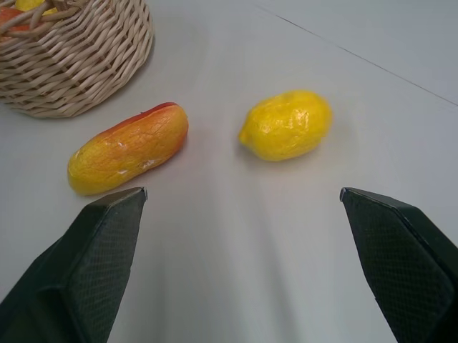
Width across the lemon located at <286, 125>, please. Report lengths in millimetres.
Measured across, the lemon located at <286, 125> comes to 51 mm.

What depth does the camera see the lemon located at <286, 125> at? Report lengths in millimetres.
The distance from the camera to the lemon located at <286, 125> is 212 mm.

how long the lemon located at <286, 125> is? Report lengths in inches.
The longest measurement of the lemon located at <286, 125> is around 3.0 in.

